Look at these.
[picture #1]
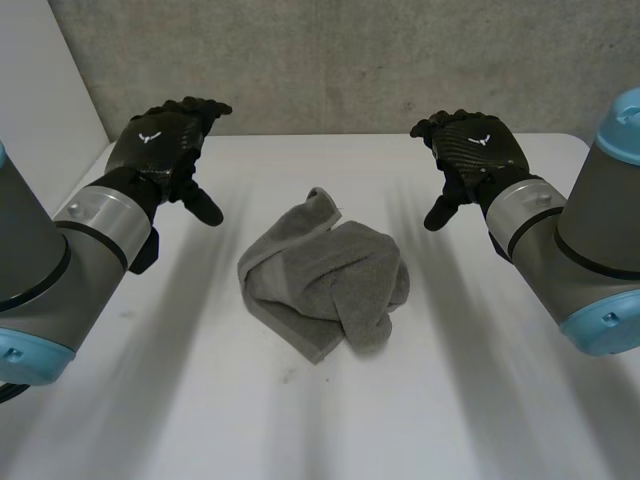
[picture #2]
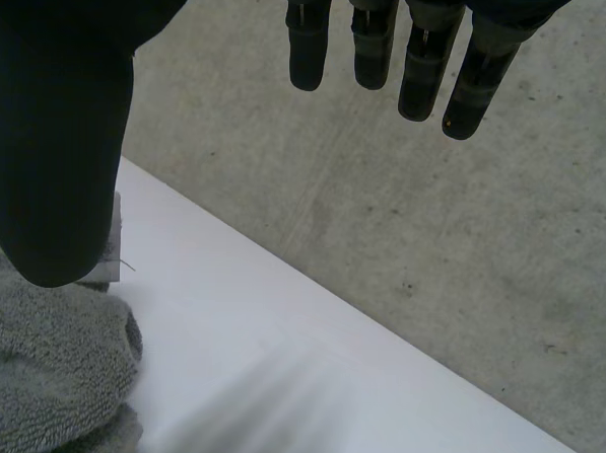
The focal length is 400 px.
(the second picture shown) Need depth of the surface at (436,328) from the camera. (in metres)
0.609 meters

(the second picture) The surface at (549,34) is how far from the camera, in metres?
0.526 meters

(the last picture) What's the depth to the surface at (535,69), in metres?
0.535 meters

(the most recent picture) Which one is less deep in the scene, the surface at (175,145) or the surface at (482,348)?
The surface at (482,348)

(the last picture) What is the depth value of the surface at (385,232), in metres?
0.630 meters

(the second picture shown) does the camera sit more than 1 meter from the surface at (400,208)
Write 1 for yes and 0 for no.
0

